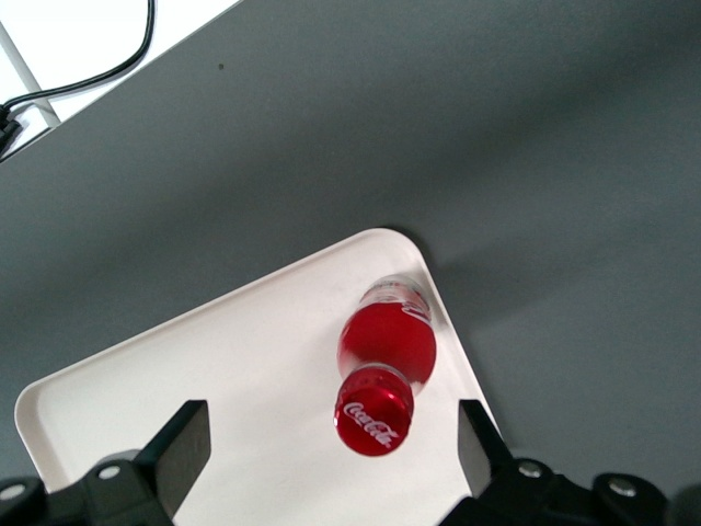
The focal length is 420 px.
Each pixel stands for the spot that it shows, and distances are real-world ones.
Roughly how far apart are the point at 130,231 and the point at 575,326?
35.1 cm

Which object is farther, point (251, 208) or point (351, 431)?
point (251, 208)

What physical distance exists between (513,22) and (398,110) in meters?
0.099

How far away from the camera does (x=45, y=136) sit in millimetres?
337

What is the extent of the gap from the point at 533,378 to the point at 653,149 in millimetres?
184

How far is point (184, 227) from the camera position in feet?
1.091

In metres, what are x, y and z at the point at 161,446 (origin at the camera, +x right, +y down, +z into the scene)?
(-0.050, 0.048, 0.109)

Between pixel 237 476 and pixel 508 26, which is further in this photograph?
pixel 237 476

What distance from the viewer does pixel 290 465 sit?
1.113 ft

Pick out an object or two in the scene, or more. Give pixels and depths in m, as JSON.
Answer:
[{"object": "tray", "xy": [219, 374], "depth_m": 0.340}]

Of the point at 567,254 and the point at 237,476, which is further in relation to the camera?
the point at 237,476

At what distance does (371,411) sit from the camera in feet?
0.470

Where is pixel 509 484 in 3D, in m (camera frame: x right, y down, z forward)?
(0.033, 0.047, 0.090)

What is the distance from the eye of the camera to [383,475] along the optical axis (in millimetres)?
331

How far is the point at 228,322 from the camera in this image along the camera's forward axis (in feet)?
1.101

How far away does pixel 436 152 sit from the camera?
307mm

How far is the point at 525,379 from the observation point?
1.037 feet

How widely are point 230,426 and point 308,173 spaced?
213 millimetres
